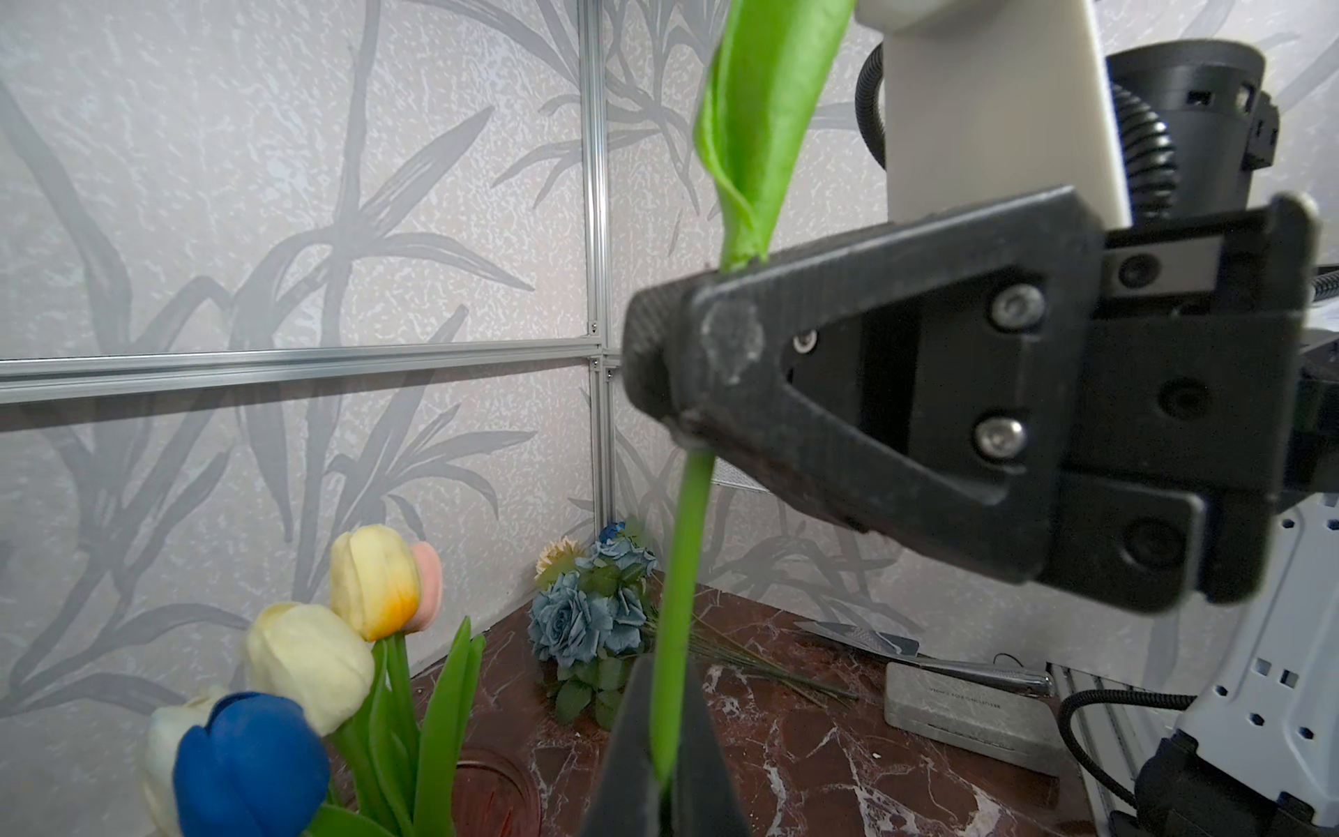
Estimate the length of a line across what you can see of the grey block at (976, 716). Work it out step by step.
Real size ≈ 6.9 cm
Edges: (967, 749), (986, 687)
Size in the image = √((986 - 967)² + (749 - 687)²) = 65 px
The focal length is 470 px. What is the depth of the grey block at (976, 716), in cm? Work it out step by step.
Distance from the camera = focal length · real size / size in the image = 470 · 6.9 / 65 = 49.9 cm
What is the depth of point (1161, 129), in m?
0.13
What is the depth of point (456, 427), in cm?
68.6
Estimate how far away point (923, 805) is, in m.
0.44
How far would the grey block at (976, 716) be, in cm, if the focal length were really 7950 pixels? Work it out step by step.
Distance from the camera = focal length · real size / size in the image = 7950 · 6.9 / 65 = 843.9 cm
